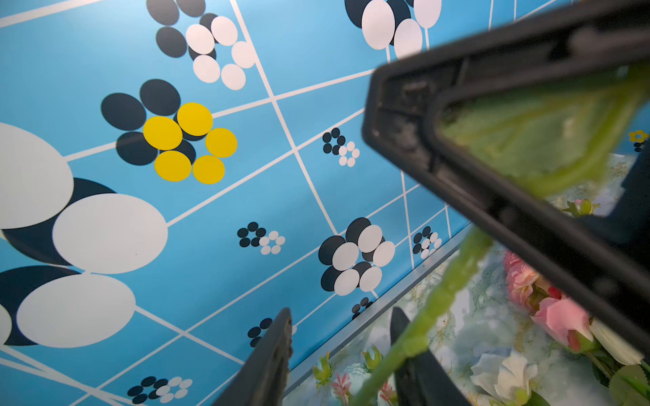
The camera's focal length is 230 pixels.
If this photo were mirrored horizontally, on which side of the gripper would the pink rose seen at column 560, row 316 appear, right or left?
=> left
If a divider were set up midway between the pink rose seen at column 560, row 316 and the stem seen at column 411, row 343, which compartment would the stem seen at column 411, row 343 end up in, from the camera's view: left or right?
=> left
